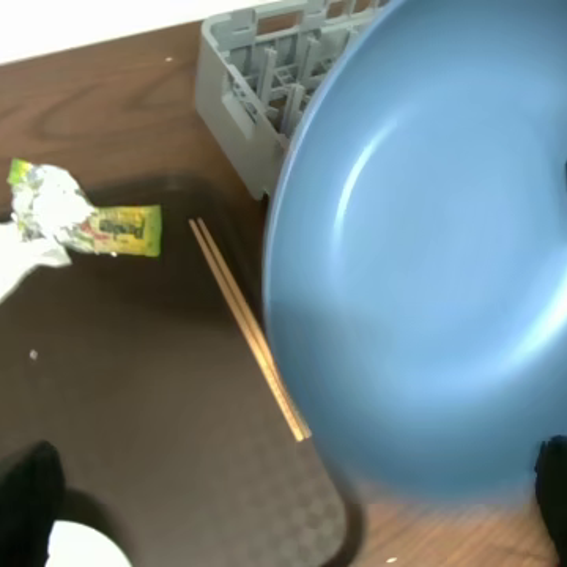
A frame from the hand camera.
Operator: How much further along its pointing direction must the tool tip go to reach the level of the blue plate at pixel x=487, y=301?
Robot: Roughly 13.9 centimetres
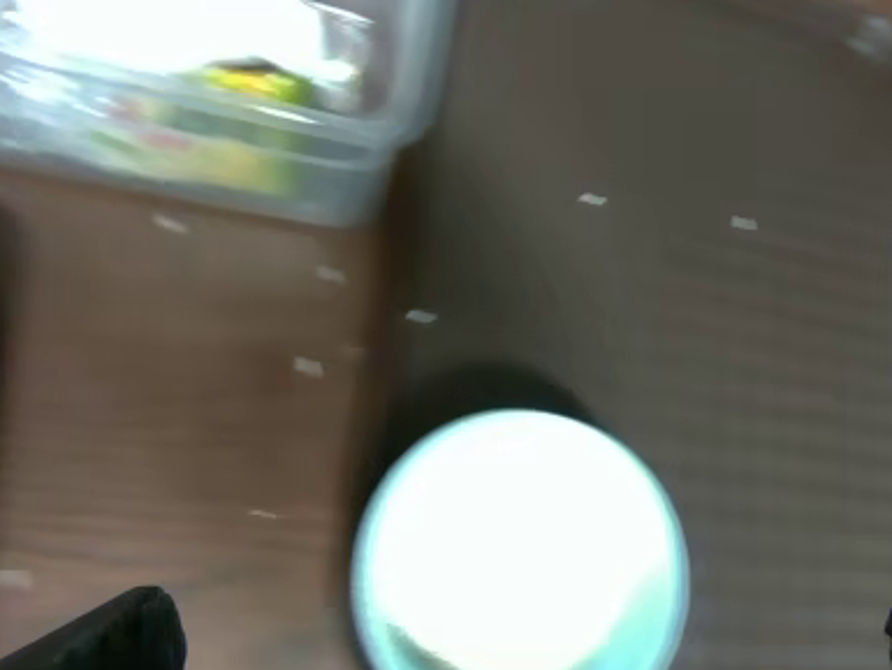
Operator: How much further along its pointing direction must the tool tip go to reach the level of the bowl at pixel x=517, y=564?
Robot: Roughly 16.8 centimetres
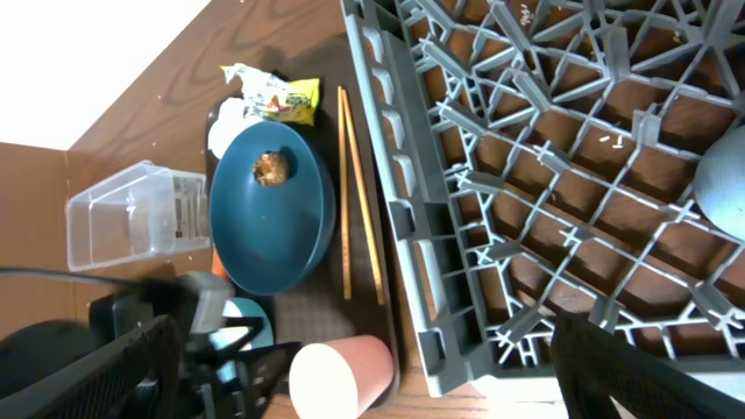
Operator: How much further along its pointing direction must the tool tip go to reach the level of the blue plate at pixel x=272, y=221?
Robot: Roughly 36.6 centimetres
